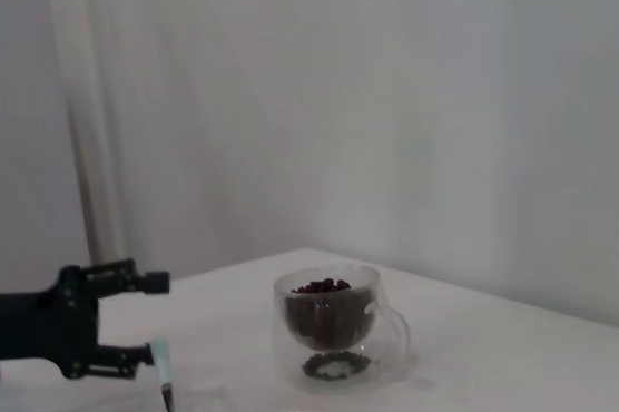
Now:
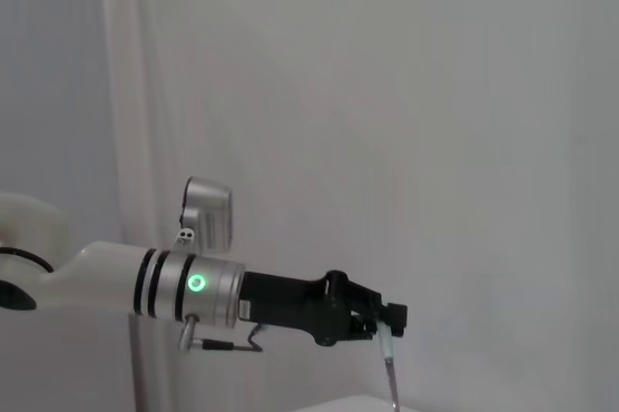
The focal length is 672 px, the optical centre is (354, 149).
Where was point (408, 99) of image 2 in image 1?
out of view
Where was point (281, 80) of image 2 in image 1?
out of view
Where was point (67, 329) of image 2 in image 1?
[13, 193]
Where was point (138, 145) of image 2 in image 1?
[74, 8]
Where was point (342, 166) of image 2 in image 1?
[283, 28]
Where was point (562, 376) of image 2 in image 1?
[484, 221]
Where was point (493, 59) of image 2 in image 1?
out of view
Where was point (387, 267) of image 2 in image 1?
[328, 128]
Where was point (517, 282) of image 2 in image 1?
[447, 137]
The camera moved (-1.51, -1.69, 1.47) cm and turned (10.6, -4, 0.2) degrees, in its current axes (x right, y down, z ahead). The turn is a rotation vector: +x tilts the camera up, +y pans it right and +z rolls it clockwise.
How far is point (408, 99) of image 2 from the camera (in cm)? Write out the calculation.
Same point in image 1: out of view, so can't triangulate
Depth by eye ~ 80.2 cm
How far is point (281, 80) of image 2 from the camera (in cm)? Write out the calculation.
Same point in image 1: out of view, so can't triangulate
Depth by eye ~ 105.4 cm
